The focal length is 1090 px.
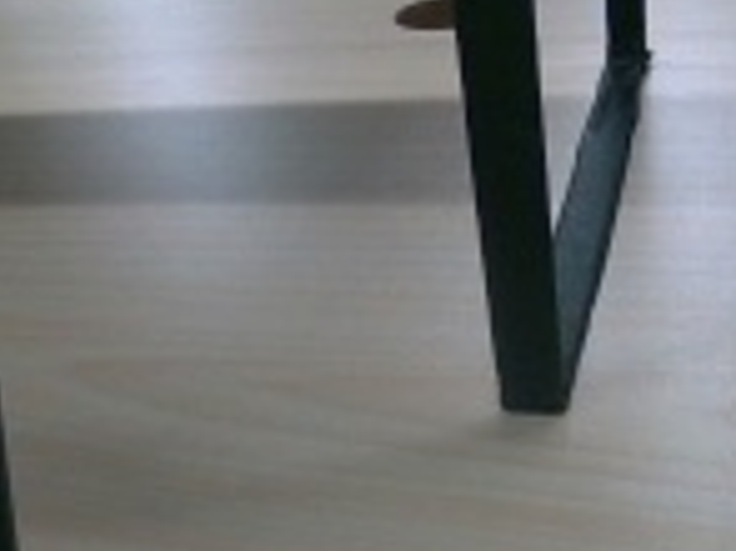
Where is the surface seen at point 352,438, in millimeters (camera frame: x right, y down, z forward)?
(-3, 31, 203)

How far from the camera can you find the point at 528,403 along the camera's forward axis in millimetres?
201

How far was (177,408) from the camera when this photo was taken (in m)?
0.220

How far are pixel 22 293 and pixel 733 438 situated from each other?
17.5cm

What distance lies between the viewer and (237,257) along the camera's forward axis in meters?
0.278

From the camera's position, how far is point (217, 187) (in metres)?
0.318

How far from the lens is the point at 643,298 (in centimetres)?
23.2

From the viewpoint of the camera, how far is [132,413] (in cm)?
22.1

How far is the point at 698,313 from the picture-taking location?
0.224 metres

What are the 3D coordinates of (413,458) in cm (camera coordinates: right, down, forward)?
(0.8, 3.3, 19.5)

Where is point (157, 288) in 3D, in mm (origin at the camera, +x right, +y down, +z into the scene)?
(-51, 3, 268)

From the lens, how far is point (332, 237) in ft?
0.917

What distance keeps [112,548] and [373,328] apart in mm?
77

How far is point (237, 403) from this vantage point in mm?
220
